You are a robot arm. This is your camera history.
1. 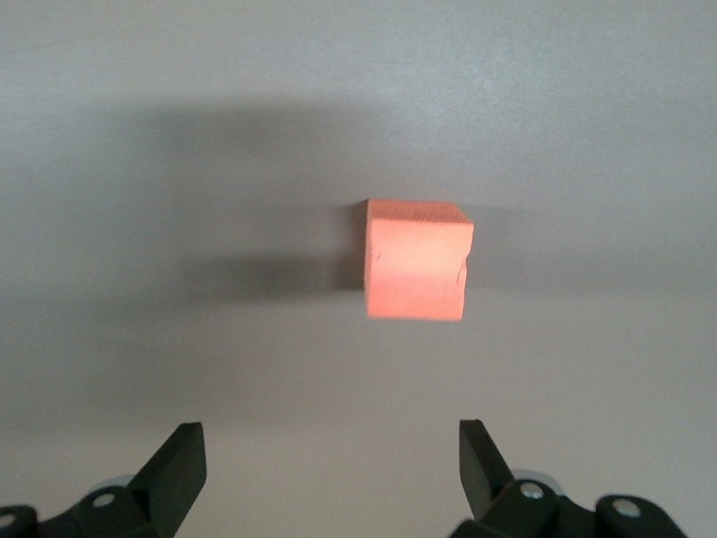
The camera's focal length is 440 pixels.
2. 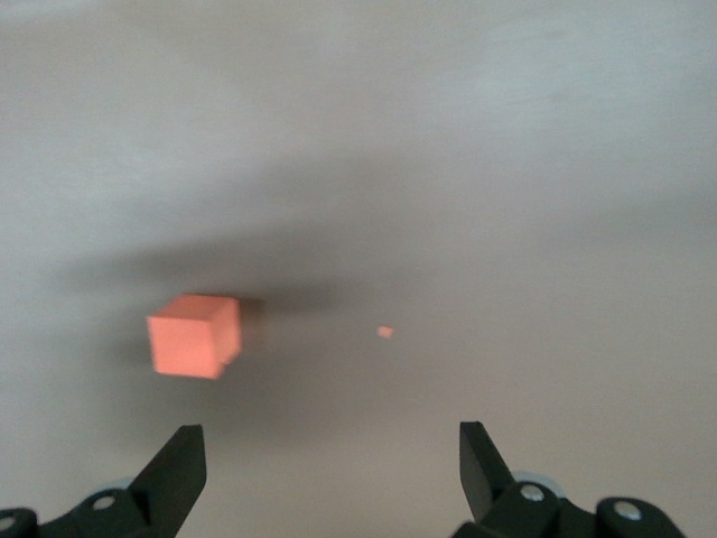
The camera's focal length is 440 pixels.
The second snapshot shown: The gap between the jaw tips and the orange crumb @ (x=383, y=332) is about twenty-eight centimetres.
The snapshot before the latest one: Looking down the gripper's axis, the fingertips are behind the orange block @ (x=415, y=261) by nine centimetres.
